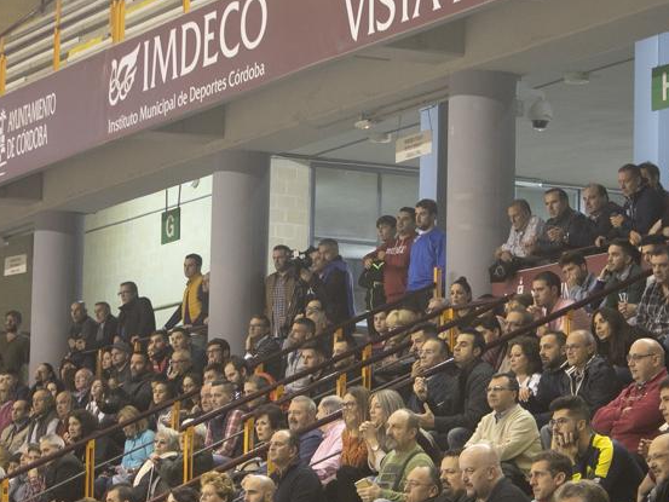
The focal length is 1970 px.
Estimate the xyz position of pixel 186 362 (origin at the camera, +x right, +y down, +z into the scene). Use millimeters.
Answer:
(-1217, 917, 16280)

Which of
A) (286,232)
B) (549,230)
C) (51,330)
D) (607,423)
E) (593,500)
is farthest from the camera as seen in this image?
(286,232)

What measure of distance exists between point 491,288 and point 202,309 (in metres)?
4.94

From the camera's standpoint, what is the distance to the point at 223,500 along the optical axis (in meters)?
10.9

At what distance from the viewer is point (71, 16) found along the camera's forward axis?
22.3 metres

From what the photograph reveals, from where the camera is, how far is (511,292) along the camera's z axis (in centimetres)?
1404

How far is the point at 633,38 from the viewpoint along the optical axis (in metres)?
13.5

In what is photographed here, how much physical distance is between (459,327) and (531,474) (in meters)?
4.07

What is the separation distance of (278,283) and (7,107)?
411 centimetres

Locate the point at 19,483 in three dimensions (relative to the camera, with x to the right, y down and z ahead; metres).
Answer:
(-2.56, 1.89, 16.12)

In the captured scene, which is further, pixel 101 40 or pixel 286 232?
pixel 286 232

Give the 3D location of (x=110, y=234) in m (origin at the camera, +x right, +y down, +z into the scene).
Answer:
(-3.16, -0.24, 27.85)

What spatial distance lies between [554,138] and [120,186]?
617 cm

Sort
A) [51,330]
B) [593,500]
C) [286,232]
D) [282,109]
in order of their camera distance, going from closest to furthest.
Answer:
[593,500] < [282,109] < [51,330] < [286,232]

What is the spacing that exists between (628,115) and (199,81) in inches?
292

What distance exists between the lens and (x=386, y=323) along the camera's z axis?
45.8 ft

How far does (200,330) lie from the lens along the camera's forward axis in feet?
60.1

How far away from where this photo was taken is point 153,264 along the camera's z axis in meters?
26.6

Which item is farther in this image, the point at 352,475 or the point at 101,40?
the point at 101,40

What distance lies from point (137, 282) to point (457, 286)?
13691 mm

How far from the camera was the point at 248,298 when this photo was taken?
58.4 ft

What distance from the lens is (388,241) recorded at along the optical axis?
1600 cm
